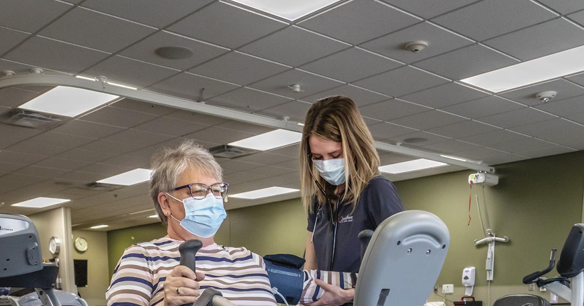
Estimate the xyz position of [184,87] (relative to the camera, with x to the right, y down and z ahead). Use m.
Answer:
(-1.03, -0.62, 6.08)

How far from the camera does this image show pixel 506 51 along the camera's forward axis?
17.5ft

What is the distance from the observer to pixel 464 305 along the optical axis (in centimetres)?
906

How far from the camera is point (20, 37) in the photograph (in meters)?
4.87

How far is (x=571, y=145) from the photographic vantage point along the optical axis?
871 centimetres

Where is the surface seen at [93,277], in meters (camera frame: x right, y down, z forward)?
(-5.52, 3.49, 17.81)

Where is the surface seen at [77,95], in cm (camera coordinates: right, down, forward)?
(-212, -56, 630)

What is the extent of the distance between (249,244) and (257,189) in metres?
2.44

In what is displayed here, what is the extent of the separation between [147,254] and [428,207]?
952cm

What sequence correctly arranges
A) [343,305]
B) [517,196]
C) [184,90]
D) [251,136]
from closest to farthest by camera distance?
1. [343,305]
2. [184,90]
3. [251,136]
4. [517,196]

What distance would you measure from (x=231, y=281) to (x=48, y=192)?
10.6 meters

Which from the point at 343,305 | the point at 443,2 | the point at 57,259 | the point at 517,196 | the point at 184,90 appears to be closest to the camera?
the point at 343,305

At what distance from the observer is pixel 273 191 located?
12020 millimetres

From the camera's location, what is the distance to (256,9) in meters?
4.53

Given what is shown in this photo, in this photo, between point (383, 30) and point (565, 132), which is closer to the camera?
point (383, 30)

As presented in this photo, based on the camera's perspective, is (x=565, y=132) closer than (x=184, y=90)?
No

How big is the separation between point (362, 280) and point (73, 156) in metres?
8.13

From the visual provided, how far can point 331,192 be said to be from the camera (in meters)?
2.05

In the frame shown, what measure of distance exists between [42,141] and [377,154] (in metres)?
6.76

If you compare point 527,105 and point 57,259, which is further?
point 57,259

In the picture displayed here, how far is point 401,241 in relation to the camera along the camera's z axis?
110cm

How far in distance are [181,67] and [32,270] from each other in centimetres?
327

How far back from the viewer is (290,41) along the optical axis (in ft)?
16.6
